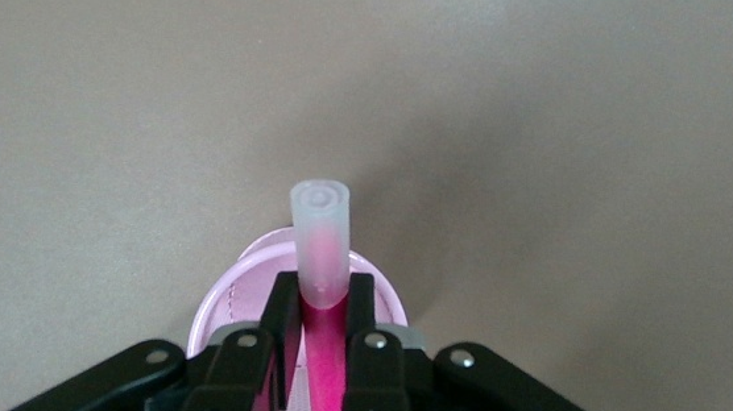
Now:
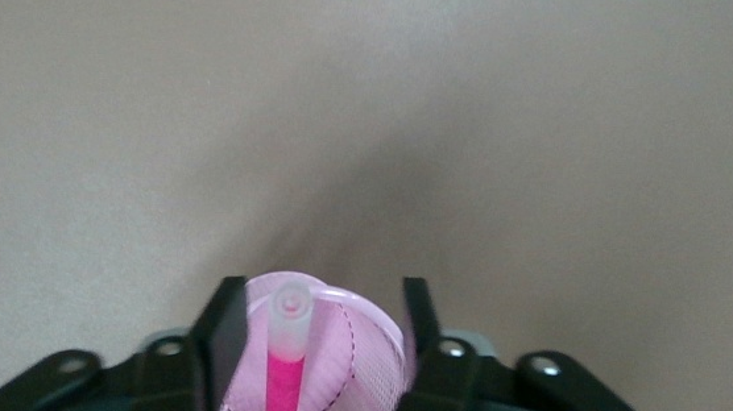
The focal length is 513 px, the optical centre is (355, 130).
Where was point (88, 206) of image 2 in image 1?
[146, 144]
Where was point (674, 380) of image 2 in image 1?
[682, 386]
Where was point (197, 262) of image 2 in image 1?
[234, 207]
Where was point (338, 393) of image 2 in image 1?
hidden
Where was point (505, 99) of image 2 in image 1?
[548, 89]
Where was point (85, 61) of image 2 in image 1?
[154, 13]
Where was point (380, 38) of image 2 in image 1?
[429, 17]
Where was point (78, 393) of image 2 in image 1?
on the gripper
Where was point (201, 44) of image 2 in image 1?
[258, 7]
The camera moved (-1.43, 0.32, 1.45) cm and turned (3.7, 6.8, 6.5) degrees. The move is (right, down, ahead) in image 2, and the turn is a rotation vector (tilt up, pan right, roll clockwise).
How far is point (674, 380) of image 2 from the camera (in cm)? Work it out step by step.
Match in image 1: (682, 386)
Lens distortion: small
Corrected for the turn = (682, 386) rotated by (-3.7, -6.8, -6.5) degrees = (638, 375)
Shift in x = 638 - 674 = -36 px
Pixels from centre = 638 - 355 = 283 px
Depth = (focal length * move right - pixels from centre * move ahead) / shift = (513 * (-1.43) - 283 * 1.45) / (-36) = (-733.59 - 410.35) / (-36) = -1143.94 / (-36) = 31.8 cm
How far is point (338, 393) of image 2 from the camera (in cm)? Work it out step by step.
Match in image 1: hidden, so can't triangulate
Depth ≈ 27.6 cm
